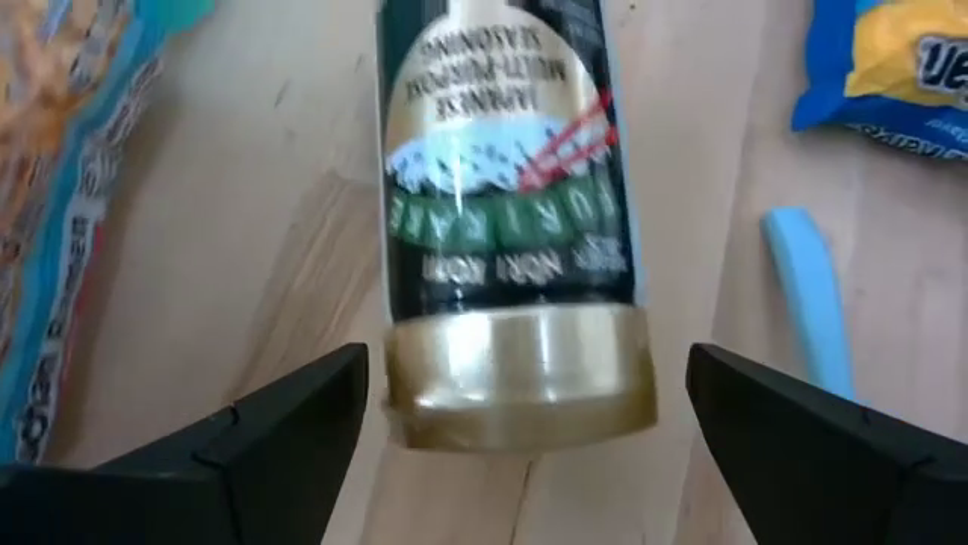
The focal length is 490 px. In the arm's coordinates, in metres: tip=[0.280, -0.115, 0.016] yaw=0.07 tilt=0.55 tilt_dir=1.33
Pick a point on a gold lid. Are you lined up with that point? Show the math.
Gold lid: pixel (519, 376)
Where the gripper would land: (533, 362)
Offset right in the picture: about -0.010 m
Offset up in the picture: about -0.002 m
Picture right, in the arm's axes = (cos(yaw), sin(yaw)) = (cos(0.07), sin(0.07)) = (0.998, 0.070)
Picture up, in the arm's axes = (-sin(yaw), cos(yaw)) = (-0.070, 0.998)
Move = offset right * picture right + offset up * picture up = -0.010 * (0.998, 0.070) + (-0.002) * (-0.070, 0.998) = (-0.010, -0.003) m
Target = tip + move = (0.280, -0.115) + (-0.010, -0.003) = (0.270, -0.118) m
Length of the move = sqrt((-0.010)^2 + (-0.003)^2) = 0.010 m
Lined up (within 0.02 m)? 0.010 < 0.02, so yes
